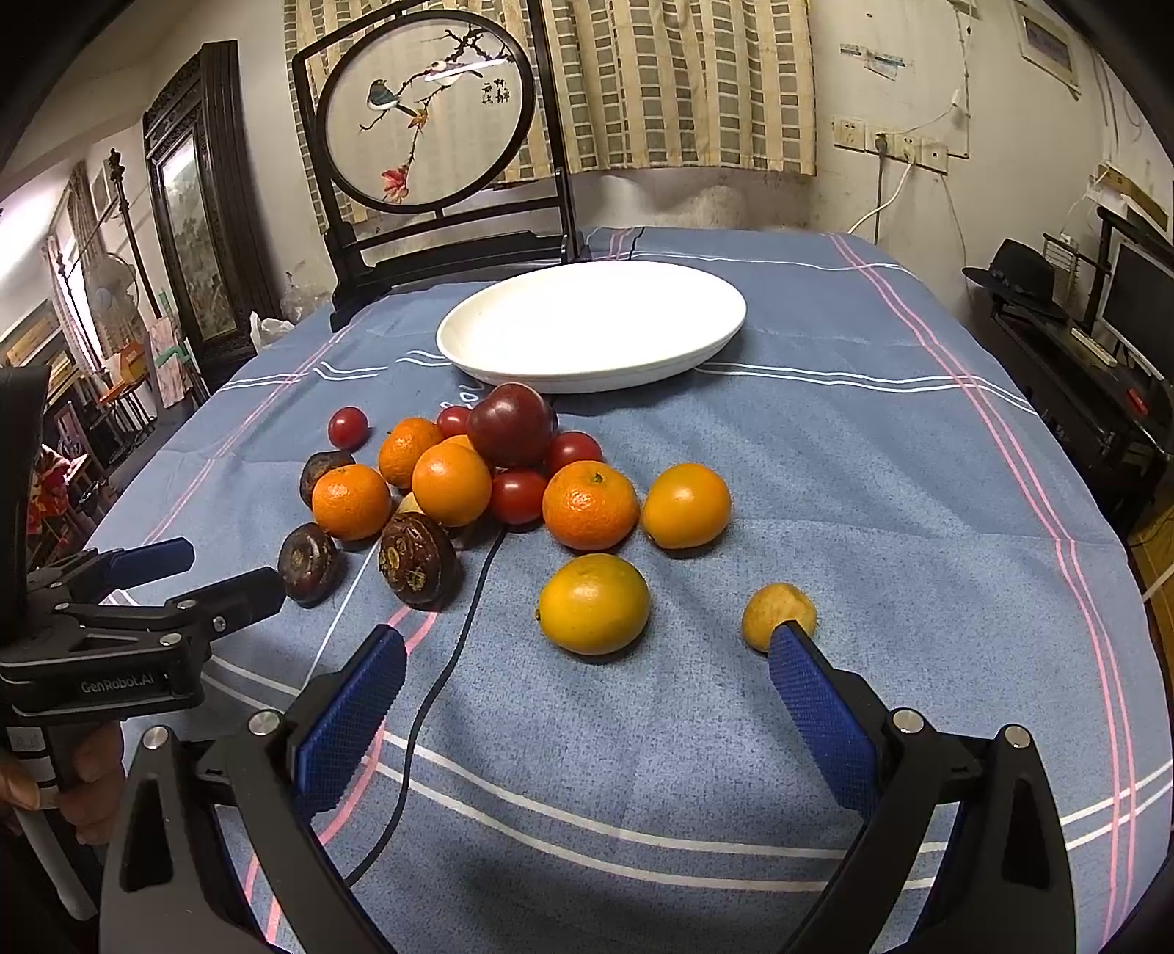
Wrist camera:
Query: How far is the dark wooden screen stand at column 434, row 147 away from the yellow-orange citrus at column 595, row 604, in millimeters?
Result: 578 mm
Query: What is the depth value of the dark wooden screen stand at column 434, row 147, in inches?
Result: 16.3 in
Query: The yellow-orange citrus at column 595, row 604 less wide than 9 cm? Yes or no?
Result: Yes
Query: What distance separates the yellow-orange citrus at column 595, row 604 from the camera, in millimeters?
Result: 153 mm
